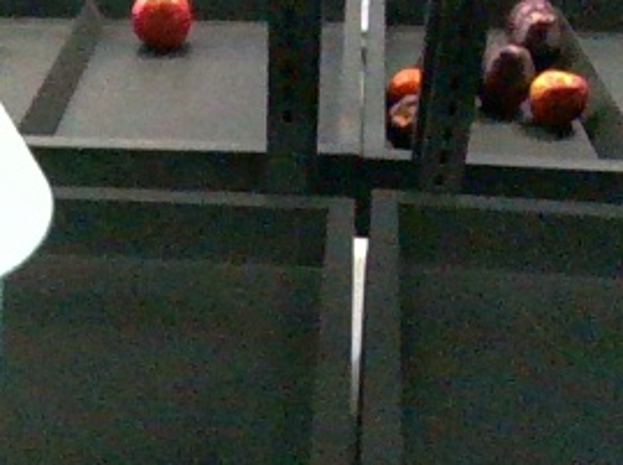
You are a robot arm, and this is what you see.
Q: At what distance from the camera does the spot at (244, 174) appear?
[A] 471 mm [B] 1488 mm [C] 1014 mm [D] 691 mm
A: C
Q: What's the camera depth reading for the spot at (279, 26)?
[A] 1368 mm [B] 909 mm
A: B
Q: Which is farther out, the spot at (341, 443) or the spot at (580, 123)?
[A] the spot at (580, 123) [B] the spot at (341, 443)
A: A
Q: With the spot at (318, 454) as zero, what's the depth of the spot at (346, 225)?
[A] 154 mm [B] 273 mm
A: B
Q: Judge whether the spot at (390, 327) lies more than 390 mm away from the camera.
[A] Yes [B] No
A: A
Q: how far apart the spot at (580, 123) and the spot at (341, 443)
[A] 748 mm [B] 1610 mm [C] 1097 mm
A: A
